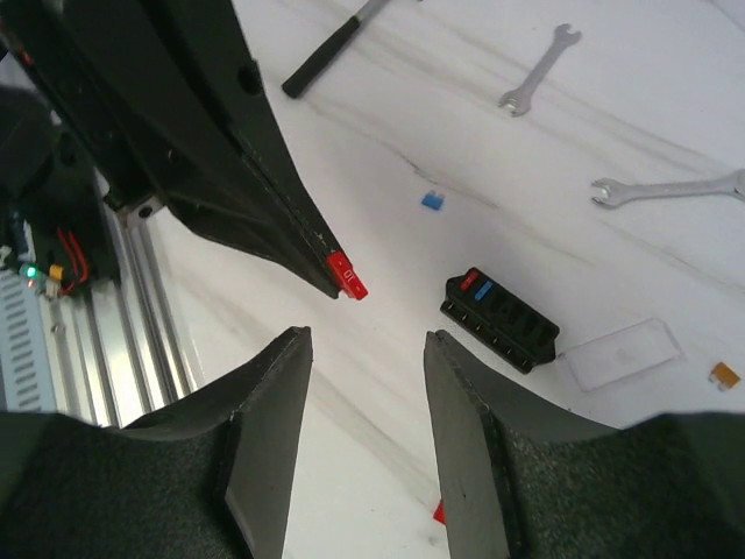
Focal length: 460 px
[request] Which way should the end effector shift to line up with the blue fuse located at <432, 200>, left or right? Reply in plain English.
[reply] The answer is right.
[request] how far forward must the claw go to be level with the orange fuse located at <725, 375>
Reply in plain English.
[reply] Around 0.103 m to go.
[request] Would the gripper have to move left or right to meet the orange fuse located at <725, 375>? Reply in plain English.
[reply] From what I can see, right.
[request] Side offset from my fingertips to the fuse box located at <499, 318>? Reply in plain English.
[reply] About 0.109 m to the right.
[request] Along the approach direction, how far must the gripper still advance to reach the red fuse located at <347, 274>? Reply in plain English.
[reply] It's 0.027 m.
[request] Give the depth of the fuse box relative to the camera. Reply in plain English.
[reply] Close to 0.381 m.
